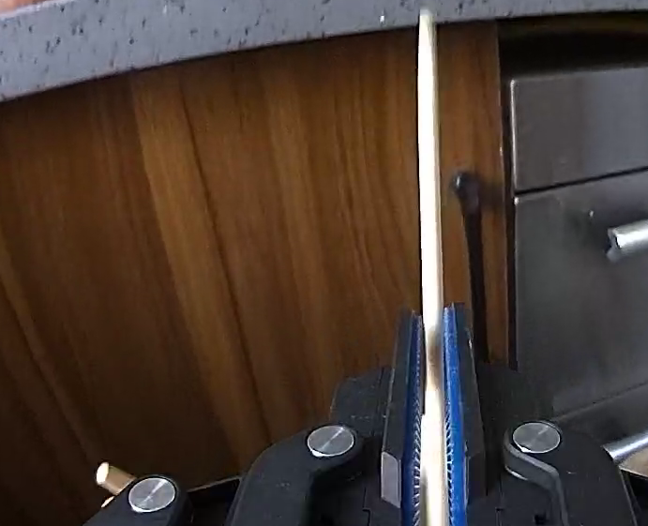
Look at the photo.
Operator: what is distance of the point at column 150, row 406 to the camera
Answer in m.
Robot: 0.391 m
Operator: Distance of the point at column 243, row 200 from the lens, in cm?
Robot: 33.5 cm
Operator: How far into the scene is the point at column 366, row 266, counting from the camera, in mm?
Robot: 364 mm
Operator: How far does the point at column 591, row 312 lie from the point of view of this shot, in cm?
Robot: 41.0 cm
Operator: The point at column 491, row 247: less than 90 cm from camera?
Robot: yep
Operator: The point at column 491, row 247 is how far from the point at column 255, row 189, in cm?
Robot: 15.9 cm
